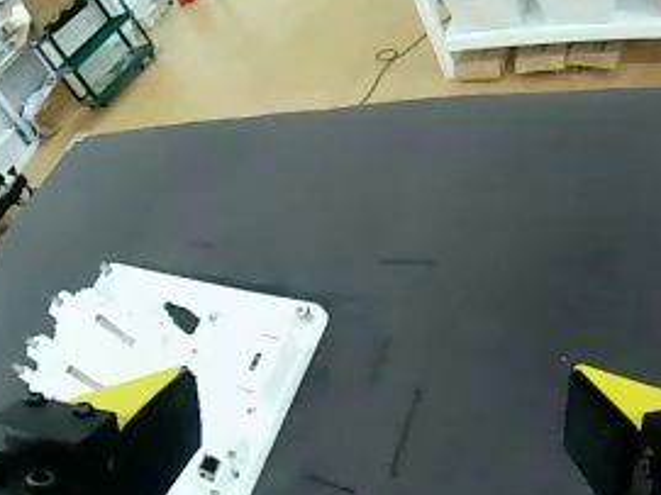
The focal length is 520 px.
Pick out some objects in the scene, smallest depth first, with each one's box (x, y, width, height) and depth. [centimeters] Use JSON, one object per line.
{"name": "brown cardboard box", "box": [566, 41, 56, 30], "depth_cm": 149.3}
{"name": "brown cardboard box", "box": [515, 44, 53, 32], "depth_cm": 153.8}
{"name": "brown cardboard box", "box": [454, 49, 56, 34], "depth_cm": 165.2}
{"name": "brown cardboard box", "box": [32, 83, 48, 56], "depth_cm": 301.4}

